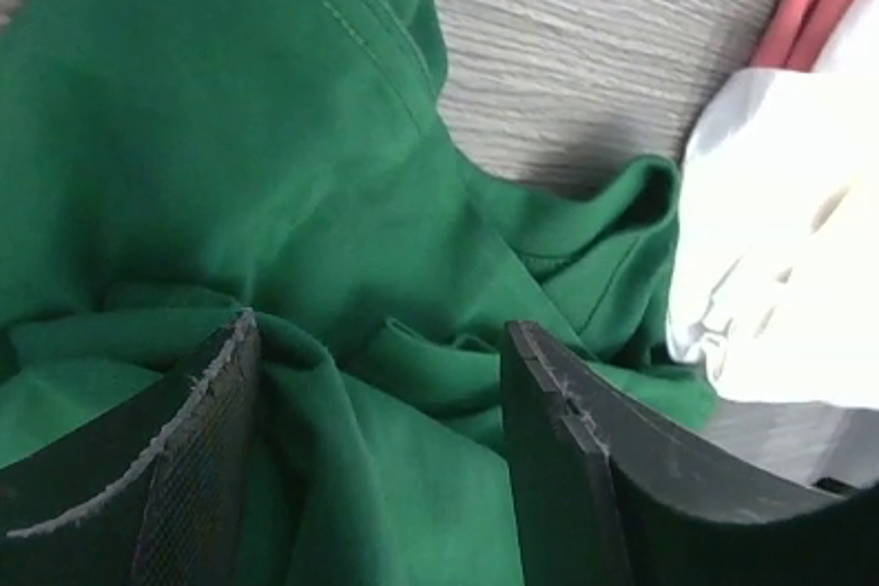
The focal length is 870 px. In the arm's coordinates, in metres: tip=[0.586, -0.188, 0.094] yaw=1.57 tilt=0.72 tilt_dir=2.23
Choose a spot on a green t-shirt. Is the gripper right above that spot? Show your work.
Green t-shirt: at (204, 149)
Where the gripper would land: (261, 224)
Error right in the image ≈ -0.011 m
Error up in the image ≈ 0.019 m
Image right, in the arm's axes = (cos(yaw), sin(yaw)) = (cos(1.57), sin(1.57)) = (0.001, 1.000)
Image up, in the arm's axes = (-sin(yaw), cos(yaw)) = (-1.000, 0.001)
Move = error right × image right + error up × image up = -0.011 × (0.001, 1.000) + 0.019 × (-1.000, 0.001) = (-0.019, -0.011) m
New position = tip + move = (0.586, -0.188) + (-0.019, -0.011) = (0.567, -0.199) m
Length of the move = √((-0.019)² + (-0.011)²) = 0.022 m
Lined up (within 0.02 m)? 0.022 ≥ 0.02, so no
